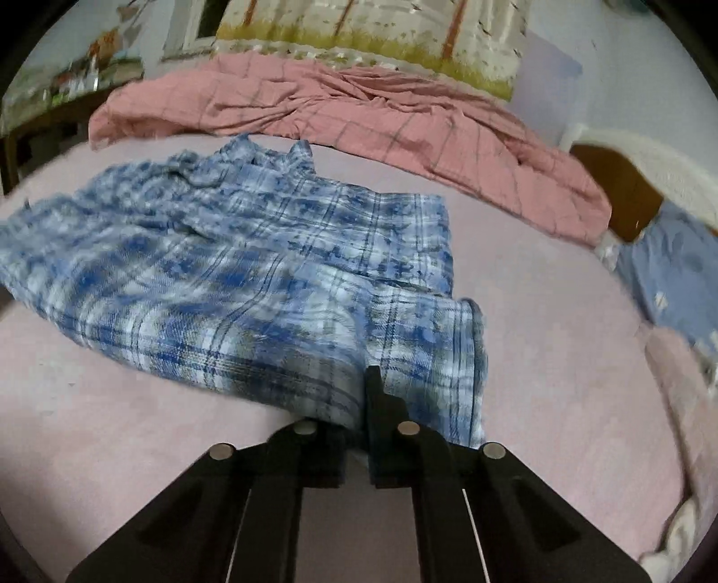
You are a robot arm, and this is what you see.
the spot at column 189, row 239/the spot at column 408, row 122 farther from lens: The spot at column 408, row 122.
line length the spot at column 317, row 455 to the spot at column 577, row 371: 34.4 cm.
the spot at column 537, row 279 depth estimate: 38.0 cm.
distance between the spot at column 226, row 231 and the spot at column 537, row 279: 44.1 cm.
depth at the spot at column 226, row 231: 22.3 cm.
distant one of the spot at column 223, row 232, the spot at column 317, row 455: The spot at column 223, row 232.
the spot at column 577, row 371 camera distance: 25.7 cm.
